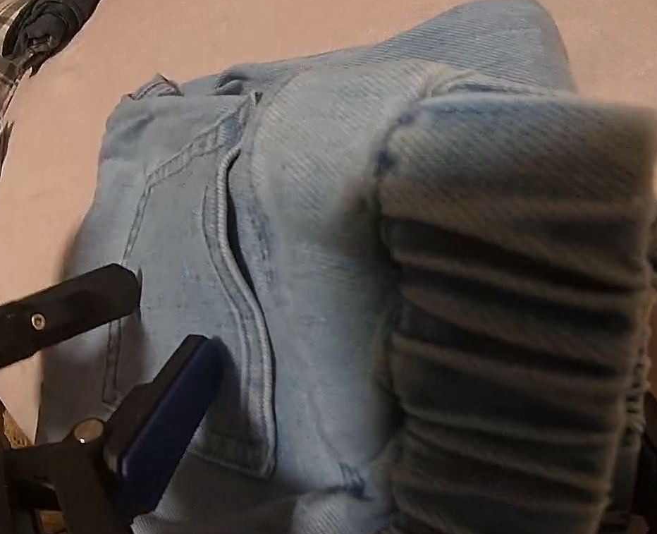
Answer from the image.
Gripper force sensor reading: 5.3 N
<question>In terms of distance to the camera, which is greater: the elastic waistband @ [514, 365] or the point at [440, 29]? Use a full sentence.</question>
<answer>Seen from the camera, of the elastic waistband @ [514, 365] and the point at [440, 29] the further one is the point at [440, 29].</answer>
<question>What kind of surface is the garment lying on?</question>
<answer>It is lying on a plain, pinkish surface that looks like fabric.</answer>
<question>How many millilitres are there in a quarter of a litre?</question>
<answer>250 millilitres</answer>
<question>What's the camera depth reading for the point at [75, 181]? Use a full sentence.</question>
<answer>The point at [75, 181] is at a depth of 28.7 cm.</answer>
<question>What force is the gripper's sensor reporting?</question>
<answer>The gripper's sensor is reporting a force of 5.3 N.</answer>
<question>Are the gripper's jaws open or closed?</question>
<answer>The gripper's jaws are open.</answer>
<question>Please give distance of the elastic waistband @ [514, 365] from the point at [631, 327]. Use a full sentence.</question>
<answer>The distance separating the elastic waistband @ [514, 365] and the point at [631, 327] is roughly 2.0 cm.</answer>
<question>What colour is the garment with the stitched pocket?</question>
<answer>Light blue</answer>
